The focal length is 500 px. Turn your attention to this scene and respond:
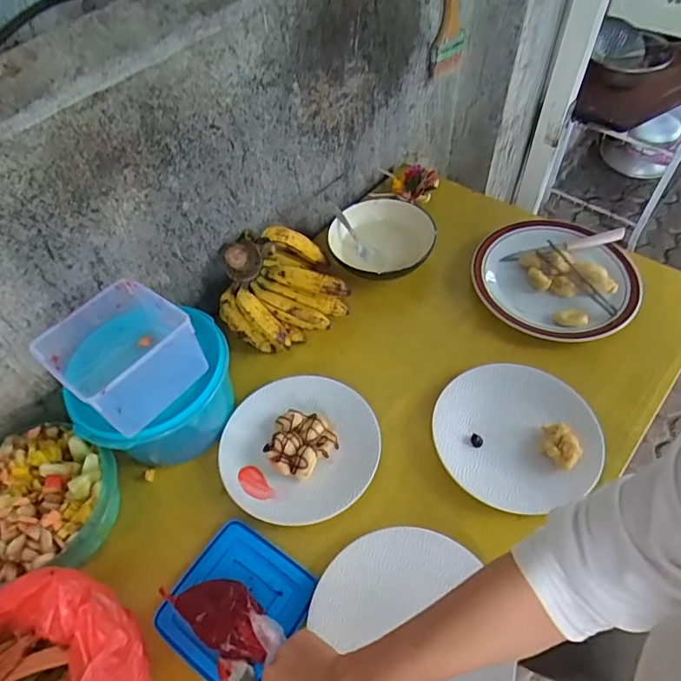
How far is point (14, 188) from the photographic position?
51.0cm

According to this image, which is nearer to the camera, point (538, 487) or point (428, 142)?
point (538, 487)

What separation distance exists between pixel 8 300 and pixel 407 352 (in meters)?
0.517

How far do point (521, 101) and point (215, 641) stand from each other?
1154 millimetres

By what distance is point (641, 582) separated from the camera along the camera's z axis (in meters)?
0.281

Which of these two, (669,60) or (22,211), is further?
(669,60)

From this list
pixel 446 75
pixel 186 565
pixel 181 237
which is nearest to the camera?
pixel 186 565

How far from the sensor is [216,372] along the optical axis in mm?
669

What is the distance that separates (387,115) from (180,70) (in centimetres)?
49.9

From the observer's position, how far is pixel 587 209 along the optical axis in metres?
2.010

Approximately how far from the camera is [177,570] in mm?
579

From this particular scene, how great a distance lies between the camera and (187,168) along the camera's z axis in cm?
67.0

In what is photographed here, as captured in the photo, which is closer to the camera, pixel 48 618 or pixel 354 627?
pixel 48 618

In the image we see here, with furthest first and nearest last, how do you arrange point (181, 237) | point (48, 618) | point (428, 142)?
point (428, 142)
point (181, 237)
point (48, 618)

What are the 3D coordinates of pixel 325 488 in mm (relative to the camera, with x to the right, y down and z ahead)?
(-19, 184, 623)

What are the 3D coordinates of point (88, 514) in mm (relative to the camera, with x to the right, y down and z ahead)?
(-280, 194, 558)

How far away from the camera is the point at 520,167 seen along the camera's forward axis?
1.329 meters

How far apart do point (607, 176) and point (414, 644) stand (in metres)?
2.145

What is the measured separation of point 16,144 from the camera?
49.2cm

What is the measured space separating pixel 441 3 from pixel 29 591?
116.4 centimetres

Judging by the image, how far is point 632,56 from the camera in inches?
46.00

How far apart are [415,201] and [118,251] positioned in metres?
0.527

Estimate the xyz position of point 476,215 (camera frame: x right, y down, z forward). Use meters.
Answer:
(0.272, -0.249, 1.004)
